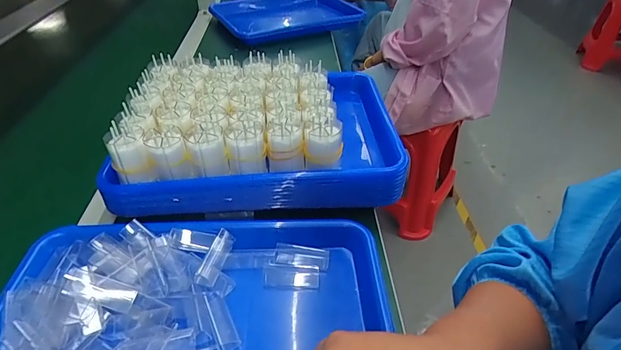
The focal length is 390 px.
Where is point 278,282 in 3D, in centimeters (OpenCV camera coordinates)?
(-3.1, 10.5, 37.9)

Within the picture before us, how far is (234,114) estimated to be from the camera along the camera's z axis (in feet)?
1.419

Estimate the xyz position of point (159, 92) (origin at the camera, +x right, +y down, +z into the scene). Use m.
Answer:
(-0.185, -0.101, 0.472)

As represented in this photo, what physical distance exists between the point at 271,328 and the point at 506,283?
8.03 inches

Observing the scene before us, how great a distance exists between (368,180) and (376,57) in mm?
833

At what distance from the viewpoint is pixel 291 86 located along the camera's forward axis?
1.595 feet

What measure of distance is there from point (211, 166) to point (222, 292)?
0.128 metres

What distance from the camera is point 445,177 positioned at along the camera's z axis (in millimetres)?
1362

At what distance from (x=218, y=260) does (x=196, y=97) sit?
0.648 ft

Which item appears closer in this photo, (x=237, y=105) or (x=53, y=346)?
(x=53, y=346)

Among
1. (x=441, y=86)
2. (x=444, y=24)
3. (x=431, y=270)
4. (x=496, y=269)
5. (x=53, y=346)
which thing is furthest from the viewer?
(x=431, y=270)

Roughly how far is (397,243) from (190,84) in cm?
104.7

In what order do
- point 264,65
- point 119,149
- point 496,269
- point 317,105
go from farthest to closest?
point 264,65 > point 317,105 > point 119,149 > point 496,269

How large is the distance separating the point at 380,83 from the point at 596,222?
0.840 meters

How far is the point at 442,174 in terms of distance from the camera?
4.403ft

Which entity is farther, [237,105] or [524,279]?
[237,105]

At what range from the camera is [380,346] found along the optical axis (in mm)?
208

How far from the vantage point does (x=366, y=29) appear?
1.531 m

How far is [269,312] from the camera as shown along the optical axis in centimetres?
35.6

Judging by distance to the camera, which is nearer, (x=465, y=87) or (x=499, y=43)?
(x=499, y=43)

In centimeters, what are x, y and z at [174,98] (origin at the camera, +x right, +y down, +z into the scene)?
(-16.0, -9.0, 45.5)

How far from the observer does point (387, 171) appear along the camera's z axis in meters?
0.408

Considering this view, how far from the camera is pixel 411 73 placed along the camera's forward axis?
3.449 ft
